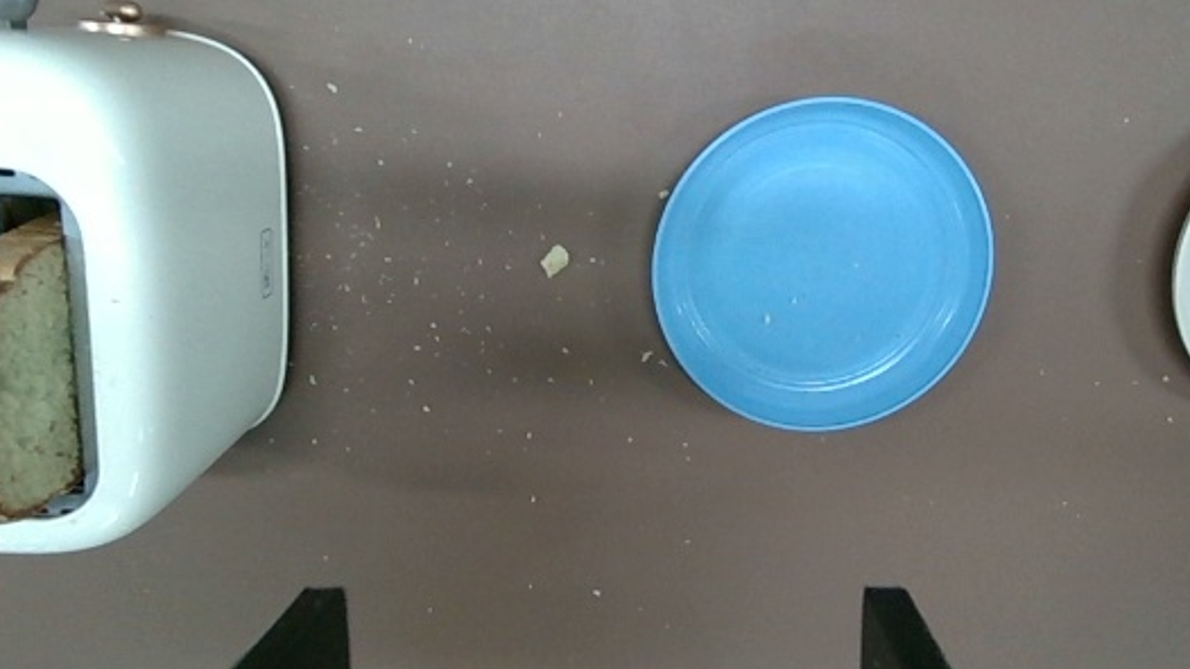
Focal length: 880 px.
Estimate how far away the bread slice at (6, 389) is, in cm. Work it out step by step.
Actual size ≈ 10.8 cm
Opposite edges: (6, 233), (6, 518)
Apparent size = 518 − 233 = 285 px
Depth = focal length × actual size / apparent size = 880 × 10.8 / 285 = 33.3 cm
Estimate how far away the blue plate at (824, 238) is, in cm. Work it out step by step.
Actual size ≈ 19.8 cm
Opposite edges: (654, 264), (992, 264)
Apparent size = 992 − 654 = 338 px
Depth = focal length × actual size / apparent size = 880 × 19.8 / 338 = 51.6 cm
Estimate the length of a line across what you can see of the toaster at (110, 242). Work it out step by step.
Actual size ≈ 26.0 cm
Opposite edges: (110, 5), (110, 541)
Apparent size = 541 − 5 = 536 px
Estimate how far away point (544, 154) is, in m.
0.51
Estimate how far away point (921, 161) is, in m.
0.51
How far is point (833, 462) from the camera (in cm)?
56.3
